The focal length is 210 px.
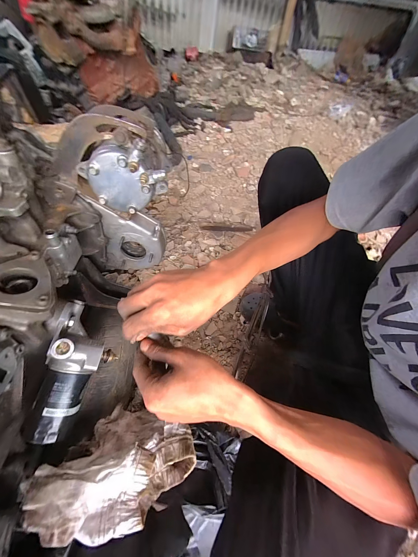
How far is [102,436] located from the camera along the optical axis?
423 mm

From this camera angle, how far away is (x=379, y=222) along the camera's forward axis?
0.872ft

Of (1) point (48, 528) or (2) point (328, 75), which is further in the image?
(2) point (328, 75)

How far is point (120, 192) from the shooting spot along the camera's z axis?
0.387m

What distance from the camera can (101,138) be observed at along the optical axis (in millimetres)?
356

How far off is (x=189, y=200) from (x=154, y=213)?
19.5 cm

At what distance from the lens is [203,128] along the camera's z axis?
1.379 metres

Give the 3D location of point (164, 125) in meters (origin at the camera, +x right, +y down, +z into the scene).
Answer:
(-0.276, -0.947, 1.278)

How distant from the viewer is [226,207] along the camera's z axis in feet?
3.373

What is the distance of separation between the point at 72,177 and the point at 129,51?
1.068m

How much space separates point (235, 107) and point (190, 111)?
0.324 m

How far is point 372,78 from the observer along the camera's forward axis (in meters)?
1.575

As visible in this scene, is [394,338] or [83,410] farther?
[83,410]

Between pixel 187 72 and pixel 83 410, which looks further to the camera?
pixel 187 72

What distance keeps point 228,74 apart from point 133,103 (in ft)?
3.567

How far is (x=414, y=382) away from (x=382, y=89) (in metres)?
2.177

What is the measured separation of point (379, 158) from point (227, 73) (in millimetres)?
2124

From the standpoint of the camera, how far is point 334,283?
0.411m

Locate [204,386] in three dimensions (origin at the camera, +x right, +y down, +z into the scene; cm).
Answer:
(-0.5, 10.9, 20.9)

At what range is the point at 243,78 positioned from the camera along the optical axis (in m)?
1.654

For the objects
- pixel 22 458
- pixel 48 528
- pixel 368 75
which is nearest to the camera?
pixel 48 528

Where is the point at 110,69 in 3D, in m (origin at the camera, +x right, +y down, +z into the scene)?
(-0.493, -1.042, 1.035)

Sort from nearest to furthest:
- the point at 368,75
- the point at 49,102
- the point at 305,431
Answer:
the point at 305,431
the point at 49,102
the point at 368,75
